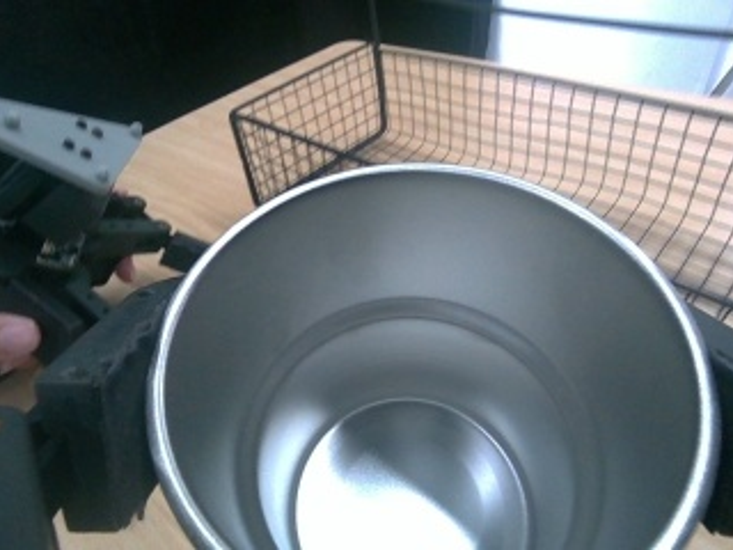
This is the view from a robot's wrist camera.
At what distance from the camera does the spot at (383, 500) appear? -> Looks like 10.3 cm.
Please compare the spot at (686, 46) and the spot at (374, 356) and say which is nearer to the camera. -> The spot at (374, 356).
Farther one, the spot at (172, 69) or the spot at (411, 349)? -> The spot at (172, 69) is deeper.
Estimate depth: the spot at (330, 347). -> Roughly 11.0 cm.
